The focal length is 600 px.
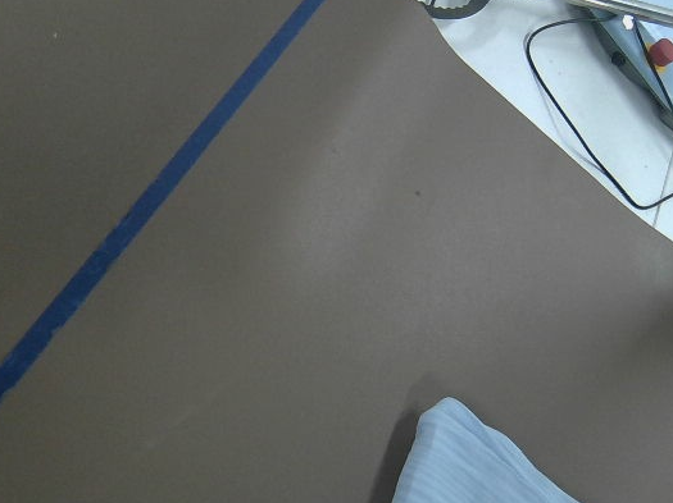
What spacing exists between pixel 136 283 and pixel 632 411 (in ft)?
1.10

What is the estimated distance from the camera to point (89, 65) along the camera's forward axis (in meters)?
0.30

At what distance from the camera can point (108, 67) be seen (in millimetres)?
309

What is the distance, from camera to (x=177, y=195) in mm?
305

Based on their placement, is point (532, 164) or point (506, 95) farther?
point (506, 95)

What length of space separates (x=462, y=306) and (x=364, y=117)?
132mm

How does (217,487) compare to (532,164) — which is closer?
(217,487)

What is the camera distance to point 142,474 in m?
0.26

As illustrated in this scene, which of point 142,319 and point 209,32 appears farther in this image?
point 209,32

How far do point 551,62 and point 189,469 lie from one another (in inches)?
22.00

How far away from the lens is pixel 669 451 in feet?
1.33

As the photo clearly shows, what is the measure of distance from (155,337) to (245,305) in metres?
0.05

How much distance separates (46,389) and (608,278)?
1.205 feet

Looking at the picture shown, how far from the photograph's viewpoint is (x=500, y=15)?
0.62 m

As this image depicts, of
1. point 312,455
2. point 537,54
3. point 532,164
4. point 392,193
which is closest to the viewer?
point 312,455

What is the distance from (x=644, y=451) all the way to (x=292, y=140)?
0.31 m

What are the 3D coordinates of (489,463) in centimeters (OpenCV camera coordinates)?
(8.8, 12.3, 33.9)

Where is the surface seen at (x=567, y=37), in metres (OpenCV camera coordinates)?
(0.254, -0.236, 0.658)

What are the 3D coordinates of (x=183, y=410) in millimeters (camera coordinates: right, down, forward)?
(-71, 74, 276)

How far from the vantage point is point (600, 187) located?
1.492ft

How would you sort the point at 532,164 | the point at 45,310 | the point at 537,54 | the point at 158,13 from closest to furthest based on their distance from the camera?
the point at 45,310, the point at 158,13, the point at 532,164, the point at 537,54

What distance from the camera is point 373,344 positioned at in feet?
1.08

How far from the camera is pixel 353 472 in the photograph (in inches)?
11.93
